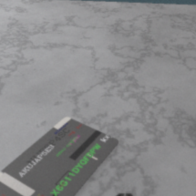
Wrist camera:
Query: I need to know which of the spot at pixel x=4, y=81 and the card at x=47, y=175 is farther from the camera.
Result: The spot at pixel x=4, y=81.
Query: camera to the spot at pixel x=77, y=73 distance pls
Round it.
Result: ~27 cm.
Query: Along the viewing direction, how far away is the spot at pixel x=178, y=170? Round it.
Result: ~16 cm.
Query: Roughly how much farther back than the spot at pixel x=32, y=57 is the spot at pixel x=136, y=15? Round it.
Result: ~10 cm.
